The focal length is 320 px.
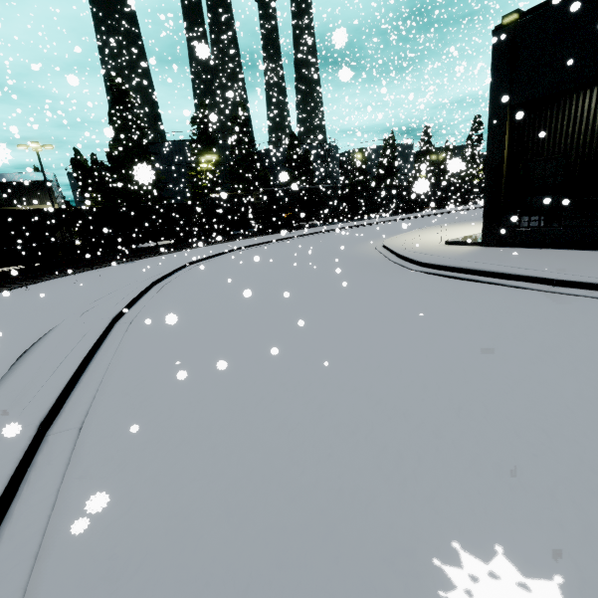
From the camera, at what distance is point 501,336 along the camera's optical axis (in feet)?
18.9

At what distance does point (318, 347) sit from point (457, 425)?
2847 millimetres

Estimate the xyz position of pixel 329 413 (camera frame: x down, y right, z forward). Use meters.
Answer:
(1.47, 0.40, 4.09)

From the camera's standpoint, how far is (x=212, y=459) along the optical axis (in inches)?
139

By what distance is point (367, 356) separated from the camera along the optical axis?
5512mm

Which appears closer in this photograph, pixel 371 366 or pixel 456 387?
pixel 456 387

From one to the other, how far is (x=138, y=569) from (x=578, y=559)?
3.24 m

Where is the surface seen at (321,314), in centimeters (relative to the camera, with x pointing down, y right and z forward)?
(40, 58, 794)

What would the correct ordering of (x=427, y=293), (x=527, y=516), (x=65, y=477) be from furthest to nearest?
1. (x=427, y=293)
2. (x=65, y=477)
3. (x=527, y=516)

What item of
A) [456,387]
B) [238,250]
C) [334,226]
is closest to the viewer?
[456,387]

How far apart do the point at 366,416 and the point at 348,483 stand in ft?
3.42

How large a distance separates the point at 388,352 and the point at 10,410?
578cm

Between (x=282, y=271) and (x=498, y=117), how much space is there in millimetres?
10233

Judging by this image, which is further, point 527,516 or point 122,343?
point 122,343

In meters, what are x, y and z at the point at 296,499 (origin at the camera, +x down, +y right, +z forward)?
(1.85, -0.03, 2.92)

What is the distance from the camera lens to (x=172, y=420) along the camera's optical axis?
430cm

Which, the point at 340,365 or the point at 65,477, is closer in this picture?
the point at 65,477

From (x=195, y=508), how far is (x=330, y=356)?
3.25 m

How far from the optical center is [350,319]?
7.37 meters

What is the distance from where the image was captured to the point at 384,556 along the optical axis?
93.7 inches

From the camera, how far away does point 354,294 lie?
31.1 feet

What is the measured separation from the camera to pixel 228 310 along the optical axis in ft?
29.8

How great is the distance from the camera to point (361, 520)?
2.67 m
